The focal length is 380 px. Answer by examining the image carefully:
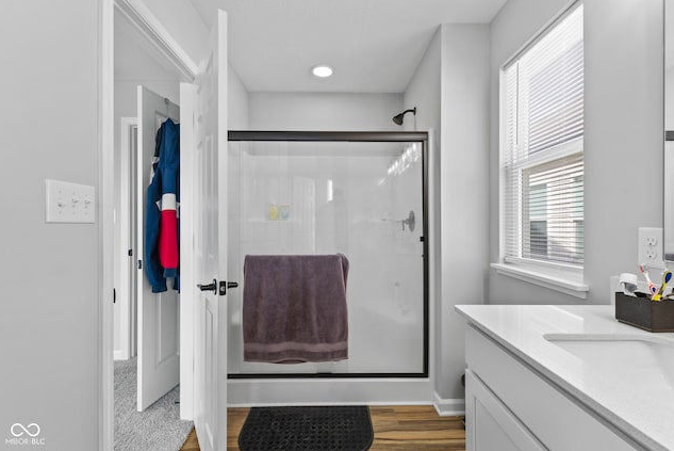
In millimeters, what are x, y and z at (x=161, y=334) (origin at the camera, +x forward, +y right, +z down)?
(2465, -1145, 708)

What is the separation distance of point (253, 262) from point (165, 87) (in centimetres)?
142

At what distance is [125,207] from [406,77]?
258 centimetres

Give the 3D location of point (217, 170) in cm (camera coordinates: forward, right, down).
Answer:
(154, -48, -23)

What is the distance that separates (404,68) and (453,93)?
91 cm

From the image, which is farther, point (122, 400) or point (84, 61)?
point (122, 400)

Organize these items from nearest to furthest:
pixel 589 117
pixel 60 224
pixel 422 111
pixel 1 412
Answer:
pixel 1 412 < pixel 60 224 < pixel 589 117 < pixel 422 111

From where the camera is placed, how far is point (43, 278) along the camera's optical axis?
99cm

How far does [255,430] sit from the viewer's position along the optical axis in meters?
2.08

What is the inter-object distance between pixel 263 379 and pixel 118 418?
817mm

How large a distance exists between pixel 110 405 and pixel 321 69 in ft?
8.71

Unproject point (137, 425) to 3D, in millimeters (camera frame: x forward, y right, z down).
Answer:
(2065, -1087, 1092)

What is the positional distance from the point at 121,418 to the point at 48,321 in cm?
147

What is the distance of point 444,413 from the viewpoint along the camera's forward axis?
2.26 m

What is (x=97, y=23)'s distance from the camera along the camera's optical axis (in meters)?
1.22

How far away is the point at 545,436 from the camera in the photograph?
0.74 m

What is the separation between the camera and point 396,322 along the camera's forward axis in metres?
2.48

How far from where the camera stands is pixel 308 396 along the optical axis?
2386mm

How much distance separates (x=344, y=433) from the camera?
80.7 inches

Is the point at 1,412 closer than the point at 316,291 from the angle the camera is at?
Yes

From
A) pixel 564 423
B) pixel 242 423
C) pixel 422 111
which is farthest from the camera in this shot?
pixel 422 111

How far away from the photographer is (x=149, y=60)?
8.35 ft

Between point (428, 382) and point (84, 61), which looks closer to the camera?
point (84, 61)
